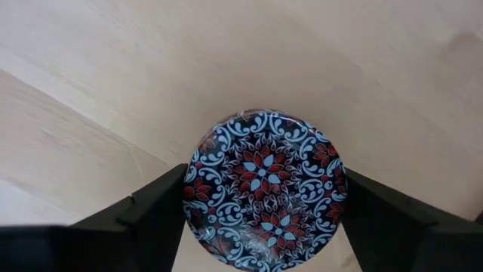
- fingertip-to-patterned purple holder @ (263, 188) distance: 2.2 centimeters
